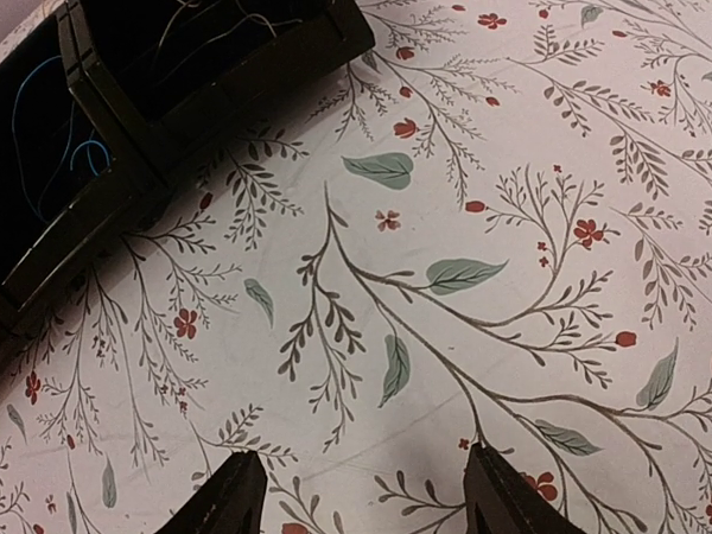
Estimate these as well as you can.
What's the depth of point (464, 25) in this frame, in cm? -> 20
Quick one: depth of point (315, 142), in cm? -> 19
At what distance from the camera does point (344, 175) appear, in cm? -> 18
